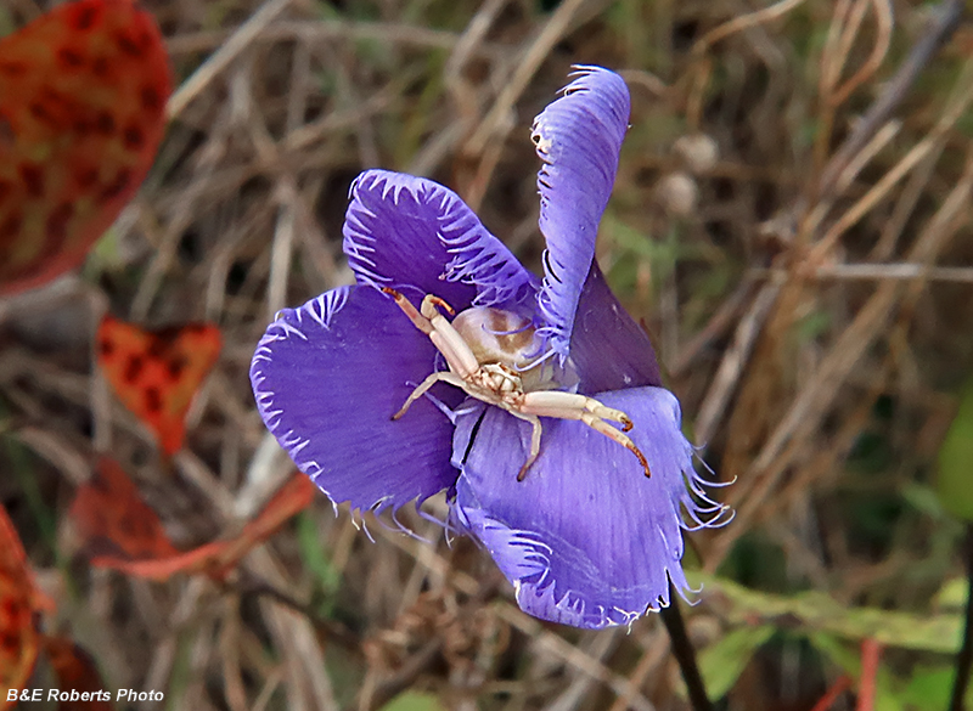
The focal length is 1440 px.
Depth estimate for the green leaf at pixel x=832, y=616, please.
139 mm
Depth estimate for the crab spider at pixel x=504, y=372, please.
106 mm
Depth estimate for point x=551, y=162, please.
98 mm
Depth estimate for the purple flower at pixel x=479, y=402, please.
109 mm
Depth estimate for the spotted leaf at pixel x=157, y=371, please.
151 mm
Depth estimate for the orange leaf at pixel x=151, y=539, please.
145 mm
